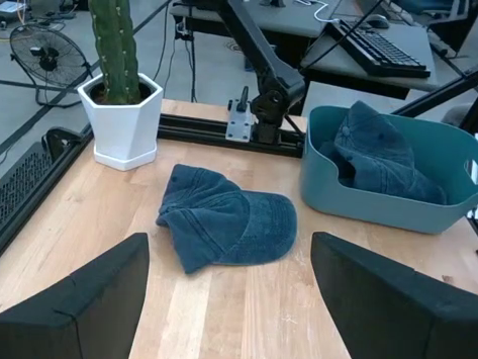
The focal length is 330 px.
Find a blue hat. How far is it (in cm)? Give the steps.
Position in the image: (231, 223)
Edge pixels: (159, 209), (287, 251)
Size in pixels = √((287 − 159)² + (251 − 209)²) = 135 px
Physical size ≈ 20.2 cm
Distance = focal length × physical size / size in pixels = 330 × 20.2 / 135 = 49.4 cm
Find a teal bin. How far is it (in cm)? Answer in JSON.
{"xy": [448, 148], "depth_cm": 58.3}
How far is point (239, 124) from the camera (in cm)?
72.7
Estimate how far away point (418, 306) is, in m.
0.060
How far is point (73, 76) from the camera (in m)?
2.542
